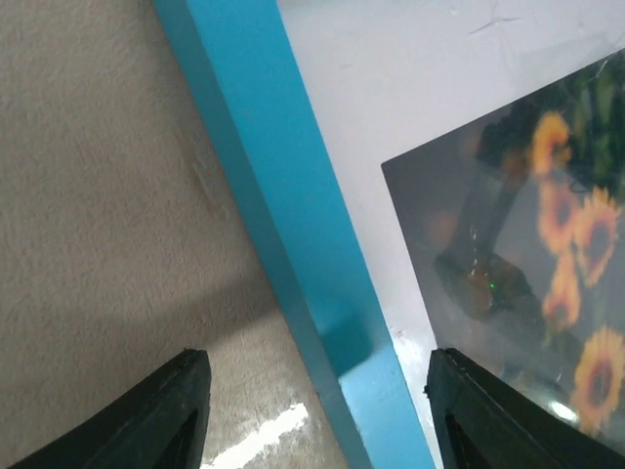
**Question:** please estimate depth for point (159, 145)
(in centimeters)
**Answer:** 9.2 centimeters

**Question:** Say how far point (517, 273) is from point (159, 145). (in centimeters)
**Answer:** 14.3 centimeters

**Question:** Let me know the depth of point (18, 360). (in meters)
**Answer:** 0.080 meters

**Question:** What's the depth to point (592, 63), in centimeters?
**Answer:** 17.6 centimeters

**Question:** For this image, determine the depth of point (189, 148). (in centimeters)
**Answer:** 9.6 centimeters

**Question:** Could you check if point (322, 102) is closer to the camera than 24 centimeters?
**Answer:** yes

